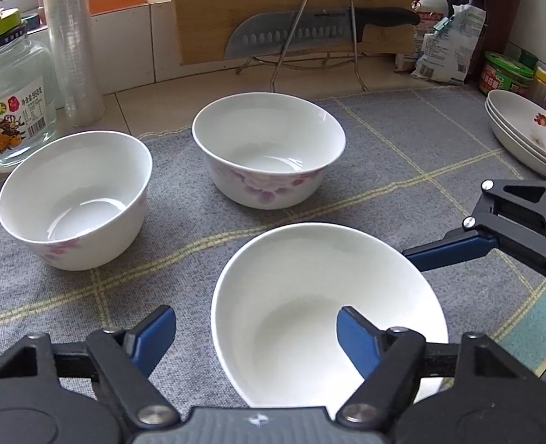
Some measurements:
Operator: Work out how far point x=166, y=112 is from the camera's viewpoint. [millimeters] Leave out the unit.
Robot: 360
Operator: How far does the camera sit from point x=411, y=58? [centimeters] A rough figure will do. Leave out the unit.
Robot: 51
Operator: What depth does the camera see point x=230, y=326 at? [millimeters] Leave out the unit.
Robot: 152
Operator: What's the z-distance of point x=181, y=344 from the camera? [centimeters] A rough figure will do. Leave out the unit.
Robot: 18
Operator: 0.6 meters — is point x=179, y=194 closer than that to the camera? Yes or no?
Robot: Yes
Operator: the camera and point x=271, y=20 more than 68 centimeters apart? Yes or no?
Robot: No
